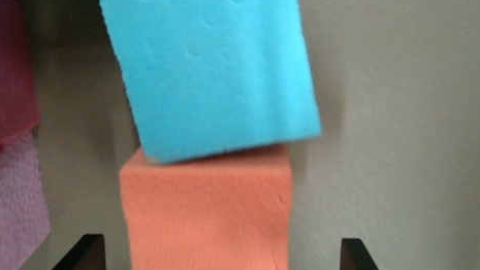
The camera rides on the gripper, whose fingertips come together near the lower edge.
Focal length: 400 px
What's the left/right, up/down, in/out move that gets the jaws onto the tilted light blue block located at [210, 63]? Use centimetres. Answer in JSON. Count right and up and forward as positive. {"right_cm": -0.2, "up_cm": 7.9, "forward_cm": -3.0}
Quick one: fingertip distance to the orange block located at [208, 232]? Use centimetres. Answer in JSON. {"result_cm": 3.4}
